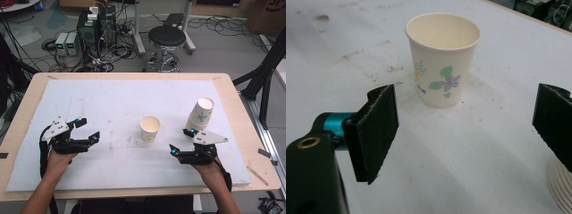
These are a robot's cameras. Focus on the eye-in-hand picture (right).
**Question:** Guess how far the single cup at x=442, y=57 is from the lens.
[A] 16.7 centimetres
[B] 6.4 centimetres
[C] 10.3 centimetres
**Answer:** [A] 16.7 centimetres

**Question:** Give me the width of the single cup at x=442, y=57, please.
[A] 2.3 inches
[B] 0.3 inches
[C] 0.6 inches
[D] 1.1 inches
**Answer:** [A] 2.3 inches

